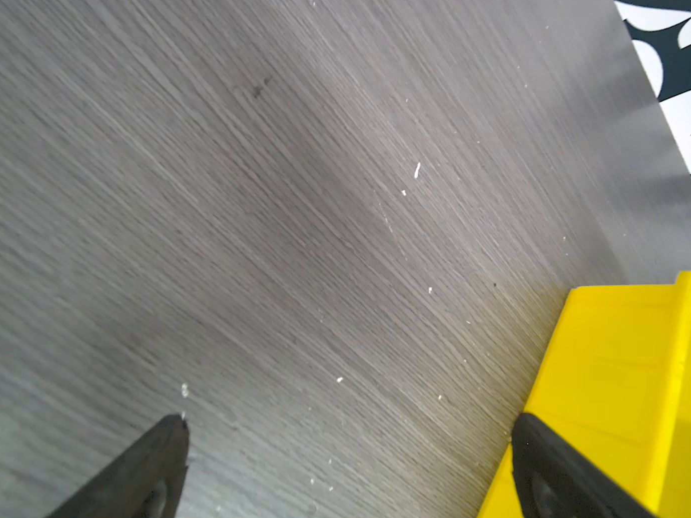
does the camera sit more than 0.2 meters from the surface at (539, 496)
no
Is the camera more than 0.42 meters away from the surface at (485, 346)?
no
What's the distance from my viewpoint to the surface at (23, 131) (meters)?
0.108 meters
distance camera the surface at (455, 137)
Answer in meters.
0.224 meters
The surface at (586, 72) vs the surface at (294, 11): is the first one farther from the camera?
yes
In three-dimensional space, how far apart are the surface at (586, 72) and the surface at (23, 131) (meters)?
0.443 meters
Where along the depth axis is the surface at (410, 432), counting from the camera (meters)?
0.184 meters
